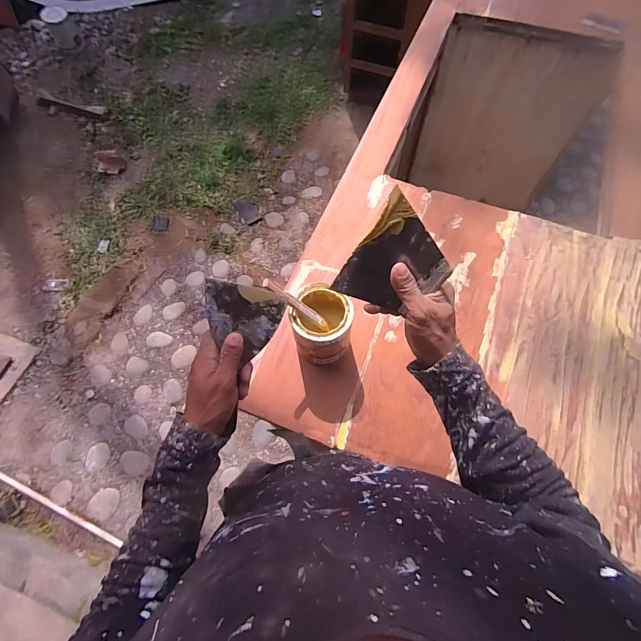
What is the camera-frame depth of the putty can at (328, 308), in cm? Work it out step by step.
Opposite edges: (319, 282), (319, 364)
True size parallel to the image plane ≈ 14.9 cm
Size in pixels = 364 - 282 = 82 px
Focal length ≈ 340 px
Distance = focal length · true size / size in pixels = 340 · 14.9 / 82 = 61.8 cm
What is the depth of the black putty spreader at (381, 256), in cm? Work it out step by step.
Opposite edges: (397, 185), (330, 289)
True size parallel to the image plane ≈ 14.0 cm
Size in pixels = √((397 - 330)² + (289 - 185)²) = 124 px
Distance = focal length · true size / size in pixels = 340 · 14.0 / 124 = 38.4 cm
